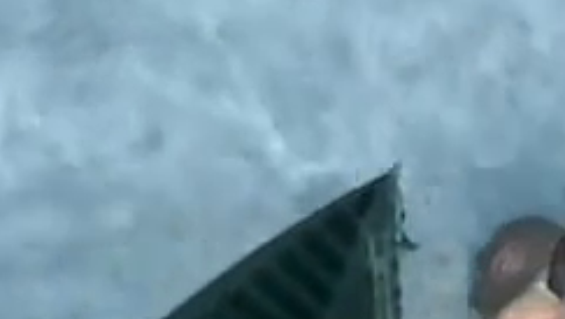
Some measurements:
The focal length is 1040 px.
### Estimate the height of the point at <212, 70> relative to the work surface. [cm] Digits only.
0.0

